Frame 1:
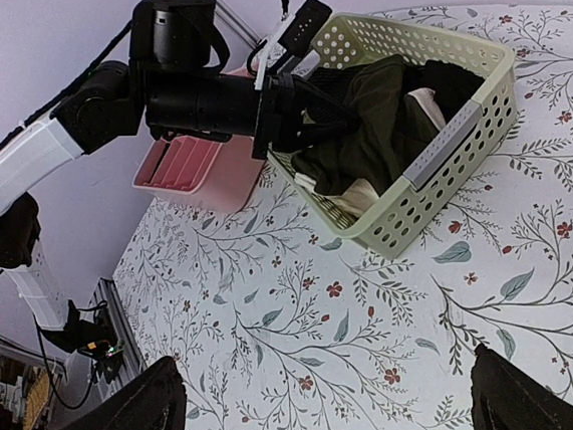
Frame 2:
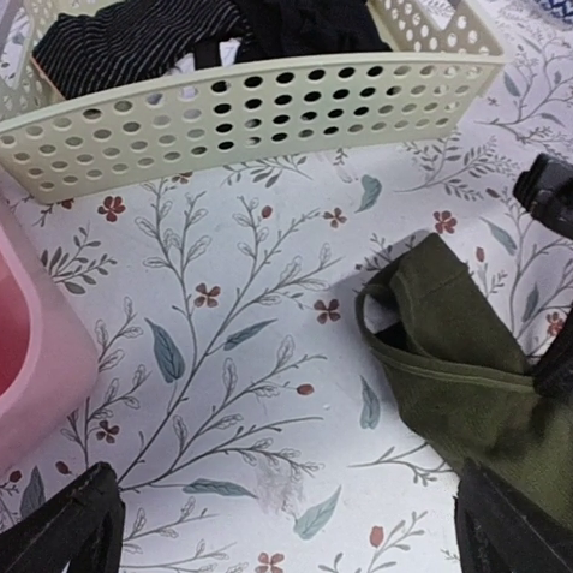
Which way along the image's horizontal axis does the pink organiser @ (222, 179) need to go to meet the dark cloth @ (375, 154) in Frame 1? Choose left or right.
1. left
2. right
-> 2
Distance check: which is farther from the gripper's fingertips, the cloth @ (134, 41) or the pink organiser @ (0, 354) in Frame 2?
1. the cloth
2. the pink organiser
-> 1
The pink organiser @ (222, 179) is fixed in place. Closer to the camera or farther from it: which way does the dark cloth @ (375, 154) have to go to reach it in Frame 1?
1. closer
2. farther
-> 2
